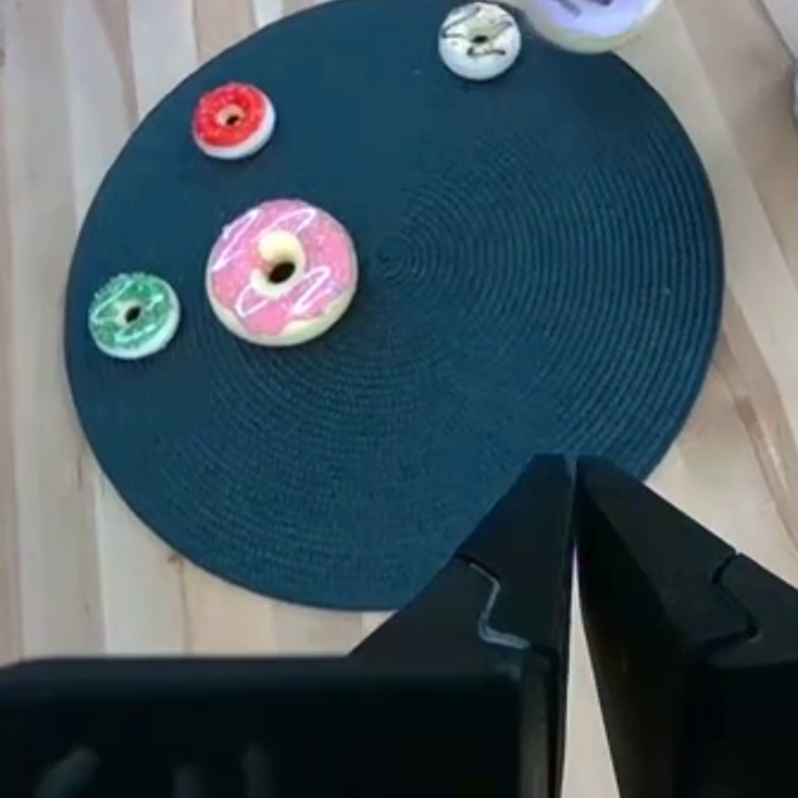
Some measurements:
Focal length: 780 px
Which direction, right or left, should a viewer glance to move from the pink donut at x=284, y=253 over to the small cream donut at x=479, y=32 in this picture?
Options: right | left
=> right
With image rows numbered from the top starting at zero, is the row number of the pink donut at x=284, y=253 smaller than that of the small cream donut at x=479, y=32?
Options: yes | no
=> no
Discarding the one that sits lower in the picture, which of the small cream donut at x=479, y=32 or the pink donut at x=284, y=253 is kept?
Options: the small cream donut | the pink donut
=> the small cream donut
